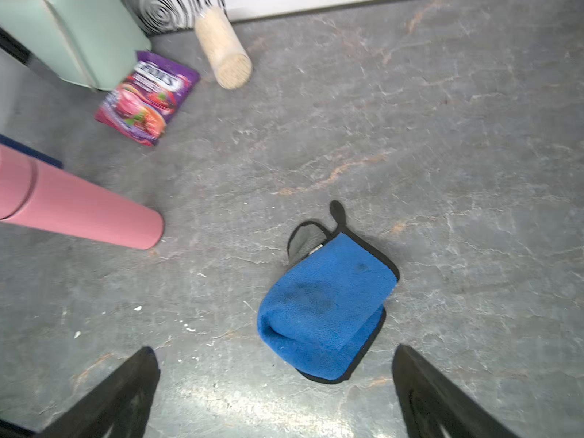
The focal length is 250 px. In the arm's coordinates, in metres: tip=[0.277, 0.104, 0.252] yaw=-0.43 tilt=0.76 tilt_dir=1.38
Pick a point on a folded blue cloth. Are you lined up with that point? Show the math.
Folded blue cloth: pixel (324, 307)
Going straight down, the gripper lands at: (316, 313)
Offset right in the image ~ 0.010 m
Offset up in the image ~ 0.008 m
Image right, in the arm's axes = (cos(yaw), sin(yaw)) = (cos(-0.43), sin(-0.43)) = (0.909, -0.417)
Image up, in the arm's axes = (-sin(yaw), cos(yaw)) = (0.417, 0.909)
Move = offset right * image right + offset up * image up = 0.010 * (0.909, -0.417) + 0.008 * (0.417, 0.909) = (0.012, 0.003) m
New position = tip + move = (0.277, 0.104) + (0.012, 0.003) = (0.289, 0.107) m
Length of the move = sqrt(0.012**2 + 0.003**2) = 0.012 m
Lined up (within 0.02 m)? 0.012 < 0.02, so yes
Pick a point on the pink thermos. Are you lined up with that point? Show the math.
Pink thermos: pixel (65, 208)
Going straight down, the gripper lands at: (316, 313)
Offset right in the image ~ -0.259 m
Offset up in the image ~ 0.102 m
Image right, in the arm's axes = (cos(yaw), sin(yaw)) = (cos(-0.43), sin(-0.43)) = (0.909, -0.417)
Image up, in the arm's axes = (-sin(yaw), cos(yaw)) = (0.417, 0.909)
Move = offset right * image right + offset up * image up = -0.259 * (0.909, -0.417) + 0.102 * (0.417, 0.909) = (-0.193, 0.201) m
New position = tip + move = (0.277, 0.104) + (-0.193, 0.201) = (0.084, 0.305) m
Length of the move = sqrt((-0.193)**2 + 0.201**2) = 0.279 m
Lined up (within 0.02 m)? 0.279 >= 0.02, so no
